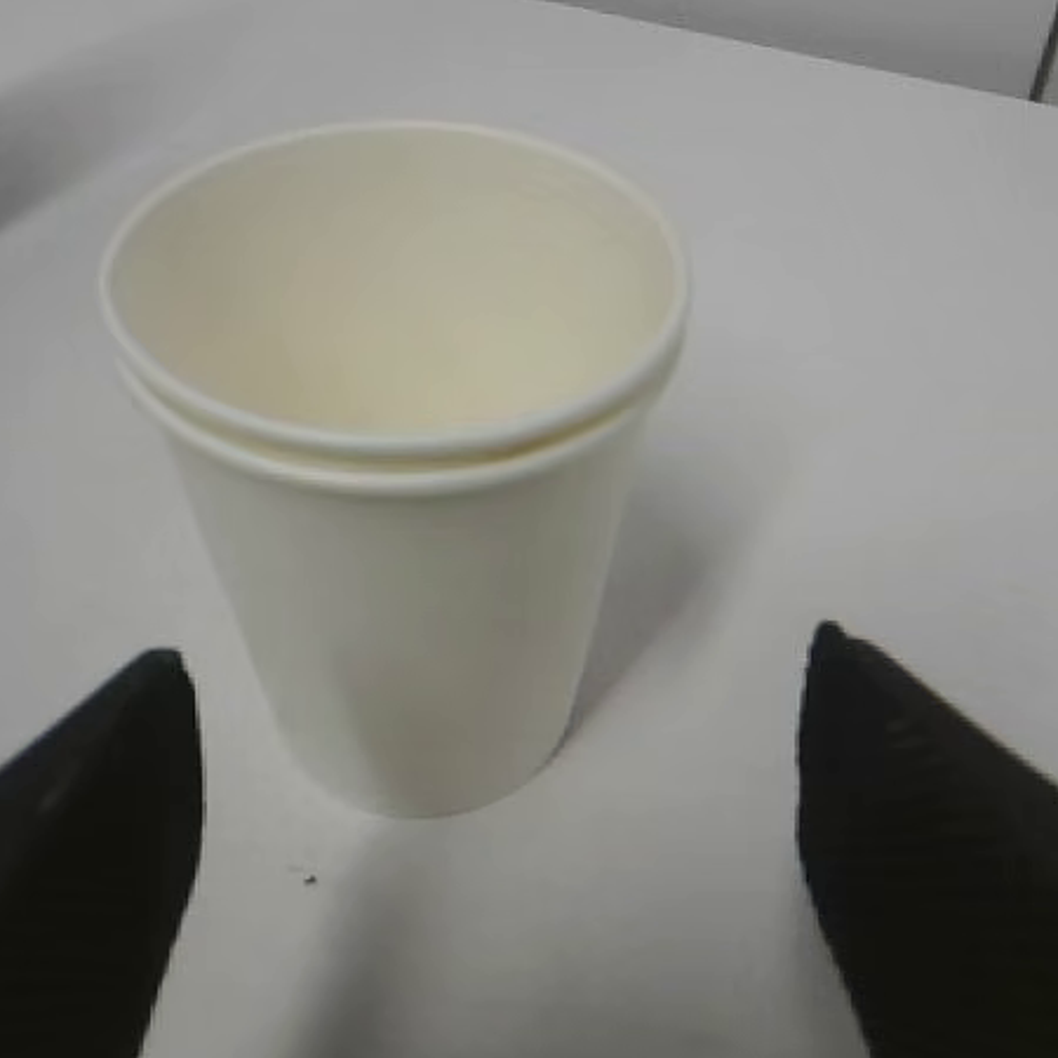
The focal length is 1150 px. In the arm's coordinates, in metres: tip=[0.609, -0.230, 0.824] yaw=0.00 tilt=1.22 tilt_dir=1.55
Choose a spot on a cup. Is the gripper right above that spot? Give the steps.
Cup: at (403, 452)
Going straight down, the gripper lands at: (476, 979)
Gap right in the image ≈ -0.011 m
Gap up in the image ≈ 0.020 m
Image right, in the arm's axes = (cos(yaw), sin(yaw)) = (cos(0.00), sin(0.00)) = (1.000, 0.000)
Image up, in the arm's axes = (-sin(yaw), cos(yaw)) = (0.000, 1.000)
Move = gap right × image right + gap up × image up = -0.011 × (1.000, 0.000) + 0.020 × (0.000, 1.000) = (-0.011, 0.020) m
Goal = tip + move = (0.609, -0.230) + (-0.011, 0.020) = (0.598, -0.210) m
Length of the move = √((-0.011)² + 0.020²) = 0.023 m
Lined up (within 0.02 m)? 0.023 ≥ 0.02, so no
